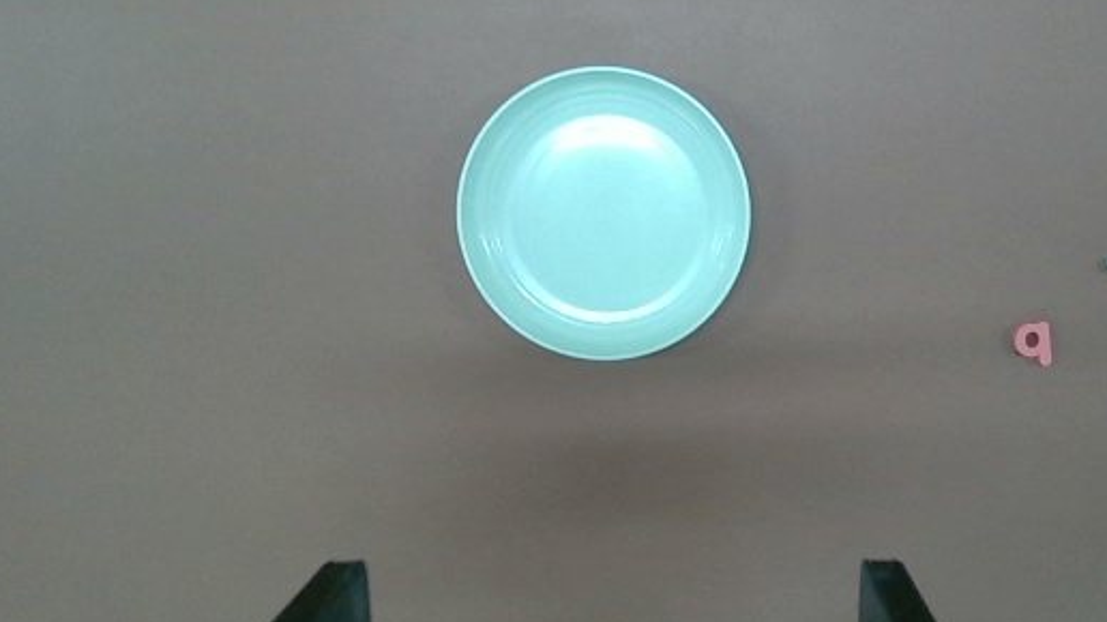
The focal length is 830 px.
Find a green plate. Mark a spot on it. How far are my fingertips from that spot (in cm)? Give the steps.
Where the fingertips would meet: at (617, 578), depth ≈ 16.4 cm
Green plate: at (603, 213), depth ≈ 58.1 cm
Forward = object depth - fingertip depth = 58.1 - 16.4 = 41.7 cm
Right of the fingertips ≈ -3.5 cm
Down from the fingertips ≈ -9.8 cm
Total distance = √(forward² + right² + down²) = √(41.7² + (-3.5)² + (-9.8)²) = 43.0 cm
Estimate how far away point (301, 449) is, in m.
0.607
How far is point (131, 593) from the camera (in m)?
0.621
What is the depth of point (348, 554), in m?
0.617
